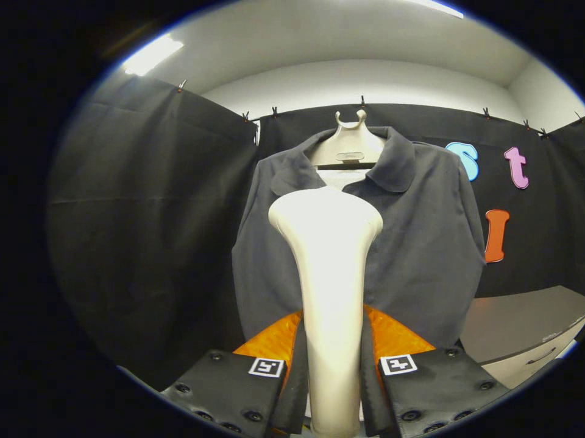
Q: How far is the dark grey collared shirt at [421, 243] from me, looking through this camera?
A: About 24.0 centimeters from the camera.
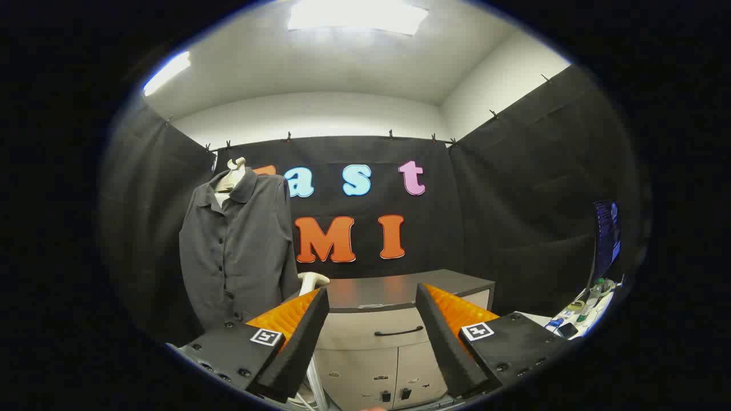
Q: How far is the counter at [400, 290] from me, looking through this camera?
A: About 50.0 centimeters from the camera.
